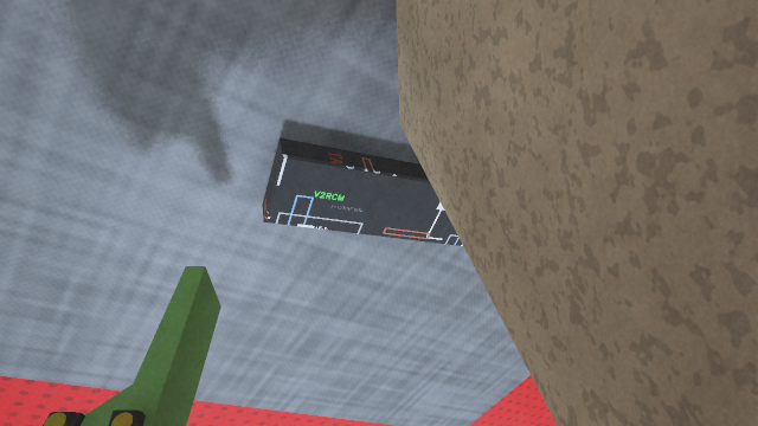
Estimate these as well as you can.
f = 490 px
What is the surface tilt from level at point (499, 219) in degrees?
About 90°

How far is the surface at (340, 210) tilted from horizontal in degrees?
About 0°

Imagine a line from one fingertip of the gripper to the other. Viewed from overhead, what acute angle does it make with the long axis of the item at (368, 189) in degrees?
About 21°

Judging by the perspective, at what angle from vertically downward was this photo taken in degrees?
About 42°

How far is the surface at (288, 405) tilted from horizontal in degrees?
About 1°

